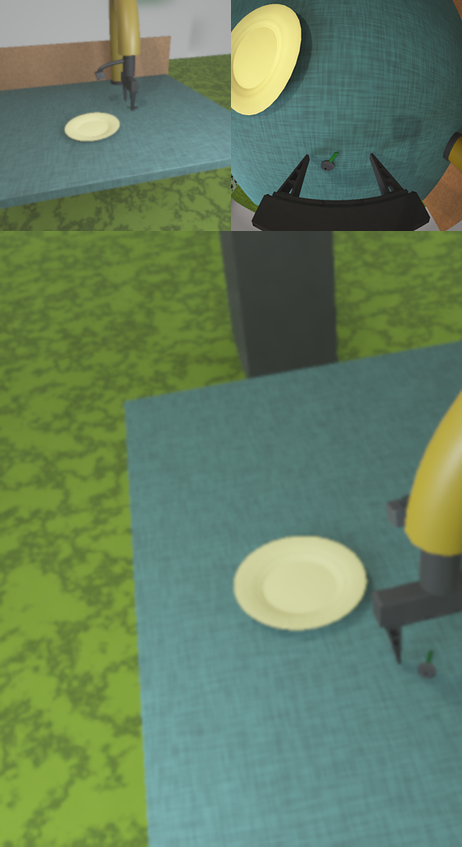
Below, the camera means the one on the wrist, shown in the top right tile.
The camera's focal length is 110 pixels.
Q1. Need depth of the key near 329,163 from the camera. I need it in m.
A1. 0.153

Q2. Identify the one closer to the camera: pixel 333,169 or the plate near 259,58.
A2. plate near 259,58

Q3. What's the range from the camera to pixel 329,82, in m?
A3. 0.123

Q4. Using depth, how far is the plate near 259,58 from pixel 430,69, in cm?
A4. 26.7

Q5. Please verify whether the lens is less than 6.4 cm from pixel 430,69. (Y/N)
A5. N

